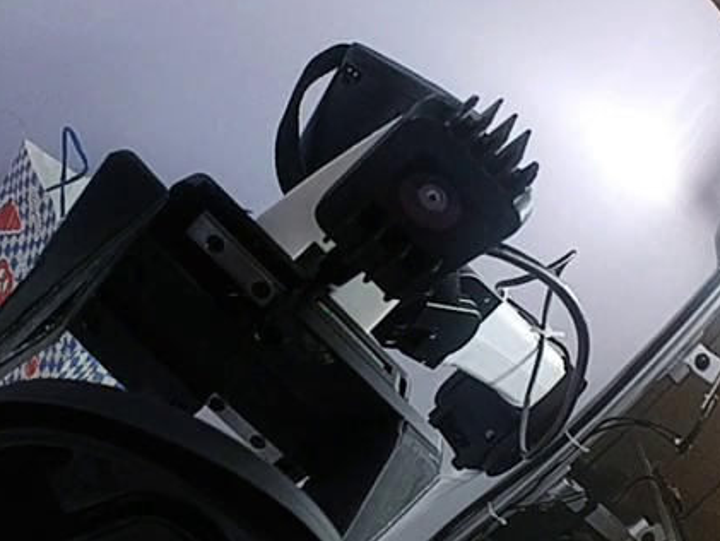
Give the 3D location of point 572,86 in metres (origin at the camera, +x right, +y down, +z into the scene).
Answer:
(0.255, -0.221, 0.641)

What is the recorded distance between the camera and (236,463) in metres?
0.074

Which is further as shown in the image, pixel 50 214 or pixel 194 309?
pixel 50 214

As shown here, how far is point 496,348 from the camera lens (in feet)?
1.266

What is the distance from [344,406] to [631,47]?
65.0cm

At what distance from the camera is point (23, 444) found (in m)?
0.076

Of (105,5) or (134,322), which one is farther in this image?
(105,5)

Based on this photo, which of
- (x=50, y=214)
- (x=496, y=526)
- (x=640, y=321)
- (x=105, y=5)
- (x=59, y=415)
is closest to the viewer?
(x=59, y=415)

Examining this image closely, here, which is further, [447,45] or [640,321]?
[640,321]

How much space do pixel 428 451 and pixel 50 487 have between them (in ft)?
0.367

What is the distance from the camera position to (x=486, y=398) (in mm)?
488

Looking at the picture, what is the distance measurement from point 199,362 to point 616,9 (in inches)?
26.27

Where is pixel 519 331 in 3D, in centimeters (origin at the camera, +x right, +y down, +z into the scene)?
(11.1, 4.2, 39.3)

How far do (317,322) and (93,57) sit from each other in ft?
2.041

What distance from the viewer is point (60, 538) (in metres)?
0.094

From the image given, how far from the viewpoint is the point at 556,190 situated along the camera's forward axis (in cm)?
67.6

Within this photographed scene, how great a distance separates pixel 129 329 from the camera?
0.568ft

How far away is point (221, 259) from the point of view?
0.561ft

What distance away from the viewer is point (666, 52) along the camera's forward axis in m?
0.625

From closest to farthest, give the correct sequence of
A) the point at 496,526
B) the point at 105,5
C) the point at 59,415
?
1. the point at 59,415
2. the point at 105,5
3. the point at 496,526

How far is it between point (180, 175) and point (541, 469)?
2.087ft

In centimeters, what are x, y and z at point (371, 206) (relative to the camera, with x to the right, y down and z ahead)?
(0.3, -1.6, 14.6)
